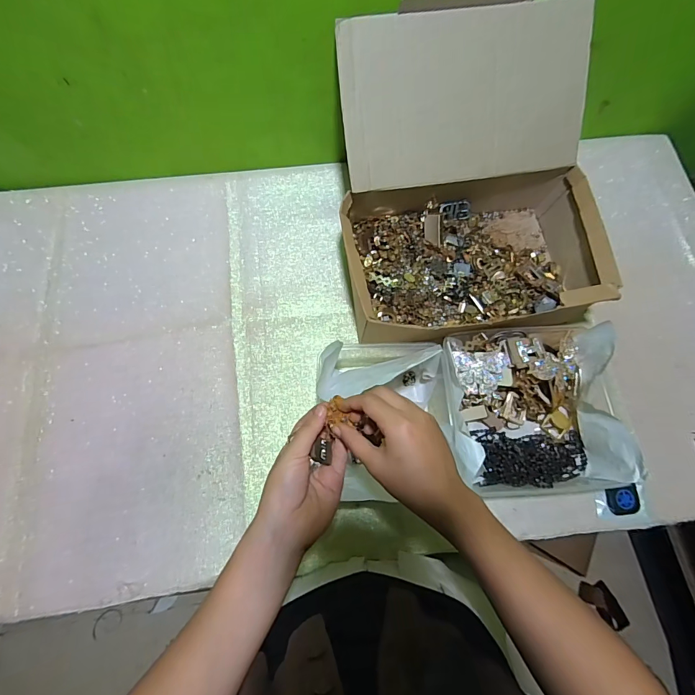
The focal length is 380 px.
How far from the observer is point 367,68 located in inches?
17.48

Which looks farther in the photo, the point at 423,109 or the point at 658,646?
the point at 658,646

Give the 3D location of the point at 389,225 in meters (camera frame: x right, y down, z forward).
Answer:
(0.063, -0.189, 0.571)

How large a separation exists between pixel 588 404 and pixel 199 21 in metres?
0.630

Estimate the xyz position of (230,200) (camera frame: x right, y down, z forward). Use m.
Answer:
(-0.192, -0.241, 0.601)

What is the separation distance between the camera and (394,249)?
1.840ft

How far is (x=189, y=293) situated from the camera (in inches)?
21.78

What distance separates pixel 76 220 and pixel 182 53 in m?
0.312

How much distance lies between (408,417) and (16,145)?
0.667m

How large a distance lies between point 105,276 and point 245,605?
1.584 feet

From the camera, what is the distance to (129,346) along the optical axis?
20.67 inches

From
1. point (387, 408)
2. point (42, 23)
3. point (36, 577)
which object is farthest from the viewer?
point (36, 577)

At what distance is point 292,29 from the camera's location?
42.3cm

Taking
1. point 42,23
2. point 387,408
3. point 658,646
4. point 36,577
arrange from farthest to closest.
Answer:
point 658,646, point 36,577, point 42,23, point 387,408

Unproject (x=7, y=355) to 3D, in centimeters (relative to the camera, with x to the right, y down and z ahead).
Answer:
(-46.9, 1.0, 50.9)

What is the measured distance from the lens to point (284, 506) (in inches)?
12.30

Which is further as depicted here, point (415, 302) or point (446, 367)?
point (415, 302)

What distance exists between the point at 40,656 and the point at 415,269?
1.386 metres

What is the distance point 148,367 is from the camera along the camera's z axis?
20.40 inches

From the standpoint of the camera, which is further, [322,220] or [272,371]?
[322,220]

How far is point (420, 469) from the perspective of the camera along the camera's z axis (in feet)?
0.991

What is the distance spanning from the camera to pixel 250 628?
28.9 cm

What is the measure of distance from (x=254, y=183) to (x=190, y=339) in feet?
0.922
